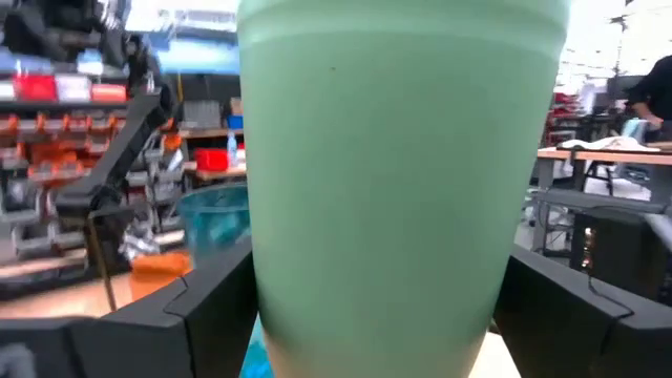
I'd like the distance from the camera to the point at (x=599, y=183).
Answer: 2.43 metres from the camera.
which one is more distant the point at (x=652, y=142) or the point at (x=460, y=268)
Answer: The point at (x=652, y=142), I'd say.
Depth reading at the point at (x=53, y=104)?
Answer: Looks like 1.77 metres.
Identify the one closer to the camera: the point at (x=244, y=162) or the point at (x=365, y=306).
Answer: The point at (x=365, y=306), by the look of it.
